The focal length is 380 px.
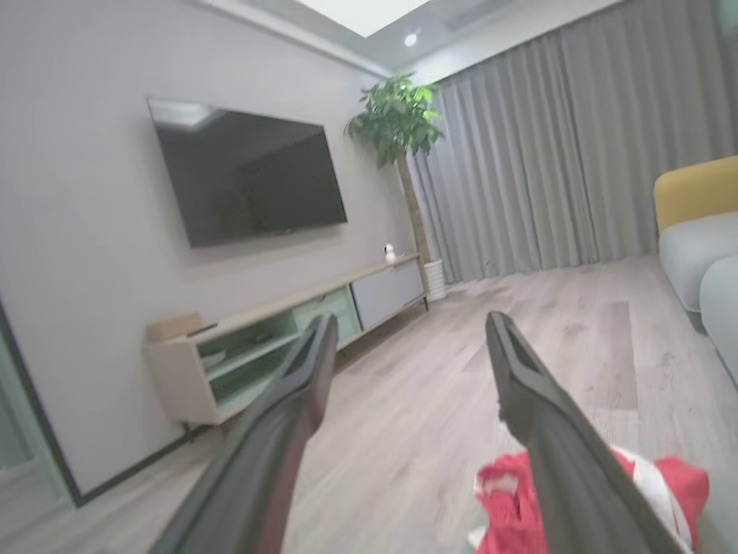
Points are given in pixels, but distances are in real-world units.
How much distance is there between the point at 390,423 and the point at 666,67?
11.328 feet

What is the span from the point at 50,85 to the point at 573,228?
366.2 centimetres

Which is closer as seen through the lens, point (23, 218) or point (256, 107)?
point (23, 218)

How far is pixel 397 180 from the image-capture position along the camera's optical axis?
3.653 metres

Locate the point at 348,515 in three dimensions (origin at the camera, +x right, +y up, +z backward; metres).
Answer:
(-0.056, -0.658, -1.007)

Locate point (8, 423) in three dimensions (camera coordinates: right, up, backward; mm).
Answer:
(-1963, -799, -2121)

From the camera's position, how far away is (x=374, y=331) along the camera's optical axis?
295.5cm

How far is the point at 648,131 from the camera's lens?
289.4cm

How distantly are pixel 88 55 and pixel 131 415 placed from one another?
5.187 feet

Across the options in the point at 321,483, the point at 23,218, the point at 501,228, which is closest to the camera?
the point at 321,483

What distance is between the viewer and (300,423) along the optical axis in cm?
7.8

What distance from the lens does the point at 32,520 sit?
147.0 centimetres

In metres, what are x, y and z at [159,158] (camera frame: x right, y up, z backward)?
(-1.009, 0.575, -1.939)

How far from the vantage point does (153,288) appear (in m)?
1.824

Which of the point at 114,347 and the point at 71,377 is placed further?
the point at 114,347

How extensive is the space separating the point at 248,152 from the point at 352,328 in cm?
117.5

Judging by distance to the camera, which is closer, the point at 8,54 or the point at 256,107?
the point at 8,54

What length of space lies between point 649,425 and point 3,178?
2346 millimetres

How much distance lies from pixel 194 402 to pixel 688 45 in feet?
13.382

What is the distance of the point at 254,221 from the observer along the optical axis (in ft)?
7.220

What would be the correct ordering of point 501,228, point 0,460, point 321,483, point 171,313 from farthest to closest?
point 501,228 > point 0,460 > point 171,313 > point 321,483

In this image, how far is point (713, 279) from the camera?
111.6 cm

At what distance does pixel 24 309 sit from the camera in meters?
1.458
